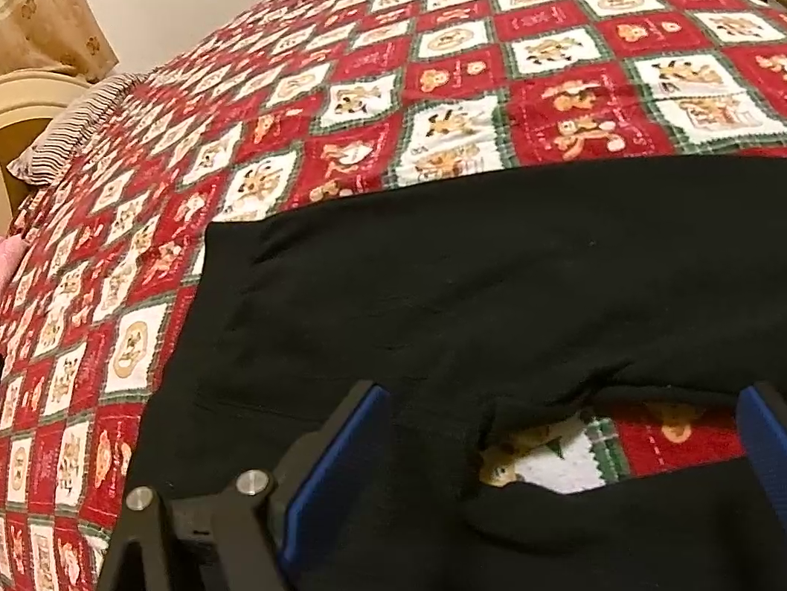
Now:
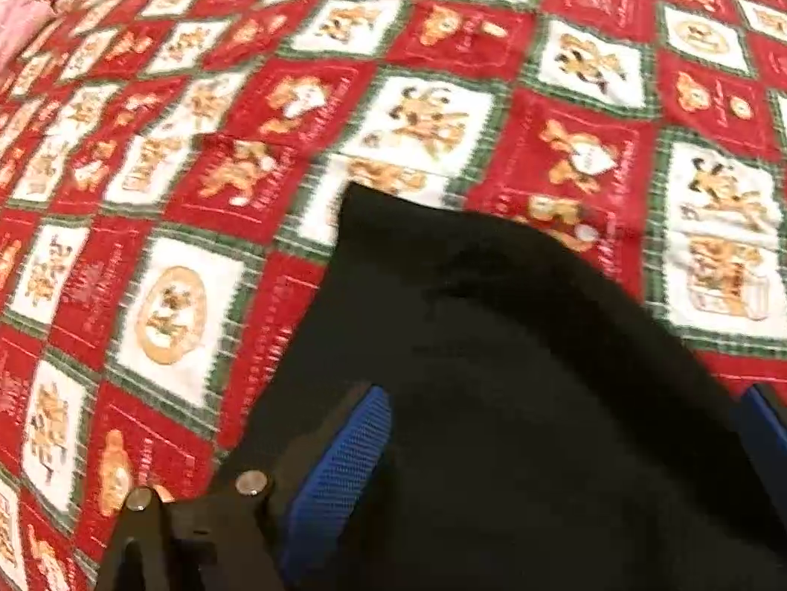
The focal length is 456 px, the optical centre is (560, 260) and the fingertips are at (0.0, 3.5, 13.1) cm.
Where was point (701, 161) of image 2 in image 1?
[435, 116]
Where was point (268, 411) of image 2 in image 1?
[171, 361]
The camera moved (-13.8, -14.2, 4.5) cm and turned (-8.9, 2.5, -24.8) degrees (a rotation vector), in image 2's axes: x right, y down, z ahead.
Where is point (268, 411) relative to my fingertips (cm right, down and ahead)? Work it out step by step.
Match in image 1: (171, 361)
Lens distortion: too large to triangulate
Estimated depth ≈ 15.4 cm
Right of the camera ≈ -12.2 cm
Down from the camera ≈ 6.3 cm
Offset = (right, down, depth) - fingertips = (-12.2, 6.3, 15.4) - (0.0, 3.5, 13.1) = (-12.2, 2.8, 2.3) cm
Between the fingers? no
